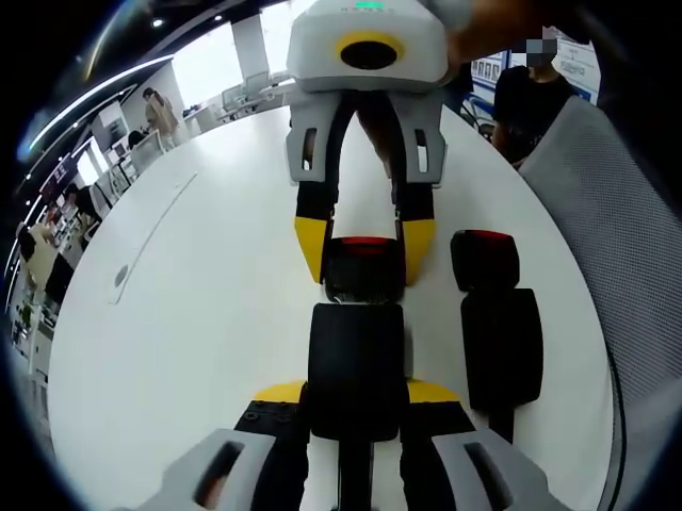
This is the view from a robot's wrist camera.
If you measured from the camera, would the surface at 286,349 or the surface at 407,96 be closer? surface at 407,96
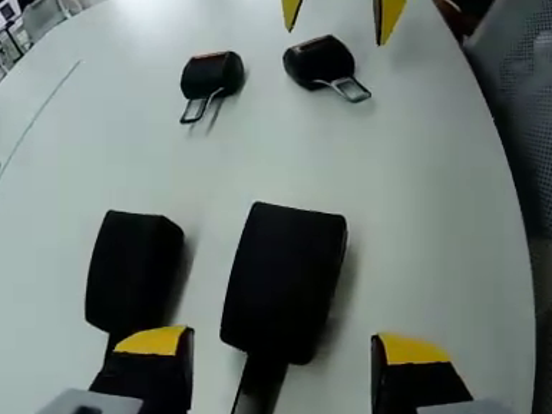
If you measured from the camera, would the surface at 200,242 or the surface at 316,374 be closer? surface at 316,374
